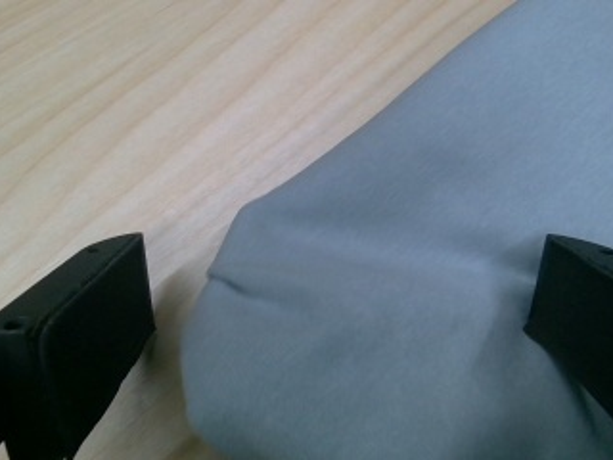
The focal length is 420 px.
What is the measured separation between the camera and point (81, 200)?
0.109m

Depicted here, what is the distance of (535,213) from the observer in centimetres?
9.9

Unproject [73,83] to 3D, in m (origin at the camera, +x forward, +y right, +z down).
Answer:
(0.123, -0.070, -0.044)

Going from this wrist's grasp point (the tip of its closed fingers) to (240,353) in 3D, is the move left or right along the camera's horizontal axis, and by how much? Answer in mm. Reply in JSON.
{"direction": "left", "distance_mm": 22}

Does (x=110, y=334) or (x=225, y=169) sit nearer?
(x=110, y=334)

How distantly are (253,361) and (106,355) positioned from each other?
28mm

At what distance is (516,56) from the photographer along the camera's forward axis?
112mm

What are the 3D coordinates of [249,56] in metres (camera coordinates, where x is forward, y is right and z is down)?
(0.126, -0.017, -0.053)

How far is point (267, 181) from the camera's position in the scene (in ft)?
0.354

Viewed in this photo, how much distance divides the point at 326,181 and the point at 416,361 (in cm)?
4.4

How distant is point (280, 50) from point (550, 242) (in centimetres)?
9.2

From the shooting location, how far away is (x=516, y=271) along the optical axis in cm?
9.5

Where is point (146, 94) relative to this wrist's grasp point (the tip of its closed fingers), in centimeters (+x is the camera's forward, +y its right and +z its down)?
(0.8, -5.6, -4.7)

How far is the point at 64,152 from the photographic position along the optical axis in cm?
11.5

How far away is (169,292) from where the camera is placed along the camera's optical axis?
0.318 ft

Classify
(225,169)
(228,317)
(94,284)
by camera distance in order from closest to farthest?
(94,284) → (228,317) → (225,169)

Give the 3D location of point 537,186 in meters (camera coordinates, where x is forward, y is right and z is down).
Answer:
(0.101, 0.056, -0.010)

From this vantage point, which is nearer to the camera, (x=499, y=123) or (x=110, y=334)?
(x=110, y=334)

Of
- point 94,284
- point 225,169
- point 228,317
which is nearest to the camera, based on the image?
point 94,284

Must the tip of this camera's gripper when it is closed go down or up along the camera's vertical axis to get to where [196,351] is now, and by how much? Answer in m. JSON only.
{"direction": "down", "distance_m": 0.018}

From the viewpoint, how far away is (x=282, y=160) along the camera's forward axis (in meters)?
0.112

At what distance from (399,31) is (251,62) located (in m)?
0.047

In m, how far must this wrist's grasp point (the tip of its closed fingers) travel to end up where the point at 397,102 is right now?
0.046

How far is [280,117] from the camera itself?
11.7cm

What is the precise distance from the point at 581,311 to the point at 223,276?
71 mm

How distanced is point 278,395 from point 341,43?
102 millimetres
